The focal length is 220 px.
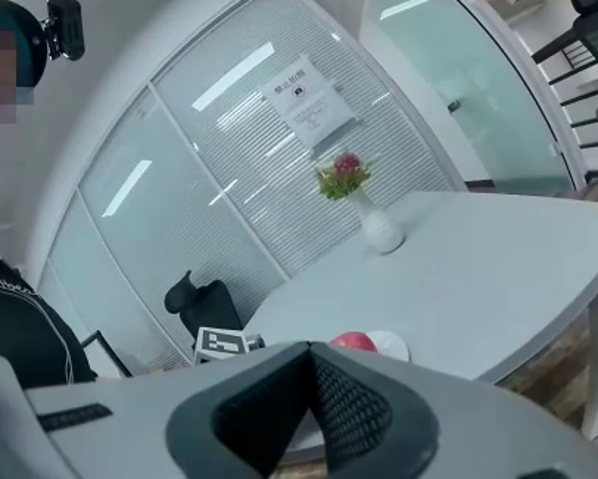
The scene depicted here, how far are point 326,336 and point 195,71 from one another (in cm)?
167.1

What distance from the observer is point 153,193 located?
4.546 feet

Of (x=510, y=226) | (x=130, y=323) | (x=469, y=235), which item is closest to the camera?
(x=510, y=226)

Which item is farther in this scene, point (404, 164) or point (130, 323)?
point (130, 323)

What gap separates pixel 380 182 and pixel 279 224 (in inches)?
24.46

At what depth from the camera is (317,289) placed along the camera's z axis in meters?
0.793

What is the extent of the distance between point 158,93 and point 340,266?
5.408 ft

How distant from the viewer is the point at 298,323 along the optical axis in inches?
25.02

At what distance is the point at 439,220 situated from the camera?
53.7 cm

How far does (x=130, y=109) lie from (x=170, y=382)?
6.580ft

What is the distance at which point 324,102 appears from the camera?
110.9 cm

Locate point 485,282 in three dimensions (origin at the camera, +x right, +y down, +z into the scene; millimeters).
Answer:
(265, 63, 254)

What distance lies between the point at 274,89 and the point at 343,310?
48.48 inches

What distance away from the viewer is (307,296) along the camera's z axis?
2.653 feet

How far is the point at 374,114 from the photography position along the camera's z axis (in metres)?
1.085

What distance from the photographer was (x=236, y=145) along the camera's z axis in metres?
1.236

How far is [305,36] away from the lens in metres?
1.052

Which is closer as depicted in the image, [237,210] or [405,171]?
[405,171]

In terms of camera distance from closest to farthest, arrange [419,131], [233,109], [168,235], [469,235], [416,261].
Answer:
[469,235] → [416,261] → [419,131] → [233,109] → [168,235]

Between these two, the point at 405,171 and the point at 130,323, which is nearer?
the point at 405,171

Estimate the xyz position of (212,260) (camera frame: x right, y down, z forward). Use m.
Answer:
(-0.556, 0.133, 1.395)

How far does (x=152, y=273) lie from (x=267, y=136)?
1.271 metres

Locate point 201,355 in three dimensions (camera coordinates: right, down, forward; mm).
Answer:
(-105, 123, 213)
